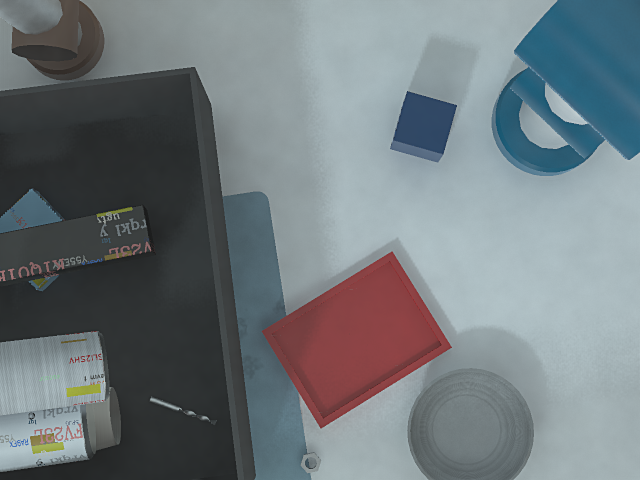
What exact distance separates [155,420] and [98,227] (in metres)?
0.214

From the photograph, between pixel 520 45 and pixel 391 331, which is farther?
pixel 391 331

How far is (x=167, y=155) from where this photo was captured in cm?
124.1

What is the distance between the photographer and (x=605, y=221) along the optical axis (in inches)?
48.84

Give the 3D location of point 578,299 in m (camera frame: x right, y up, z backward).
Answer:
(0.276, -0.064, -1.233)

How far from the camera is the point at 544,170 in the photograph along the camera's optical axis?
121.3 cm

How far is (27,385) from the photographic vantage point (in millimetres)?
1029

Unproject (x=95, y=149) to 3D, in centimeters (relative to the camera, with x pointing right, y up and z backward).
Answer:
(-24.2, 9.7, -124.1)

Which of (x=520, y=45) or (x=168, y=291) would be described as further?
(x=168, y=291)

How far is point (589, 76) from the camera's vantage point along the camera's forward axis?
67.1cm

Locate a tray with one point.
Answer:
(356, 339)

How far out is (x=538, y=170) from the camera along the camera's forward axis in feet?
3.982

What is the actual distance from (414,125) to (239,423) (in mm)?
358

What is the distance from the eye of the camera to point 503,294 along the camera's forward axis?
1.233 metres

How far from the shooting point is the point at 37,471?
1.210 metres

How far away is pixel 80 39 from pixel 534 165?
497 mm

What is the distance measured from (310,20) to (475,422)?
46.8 cm
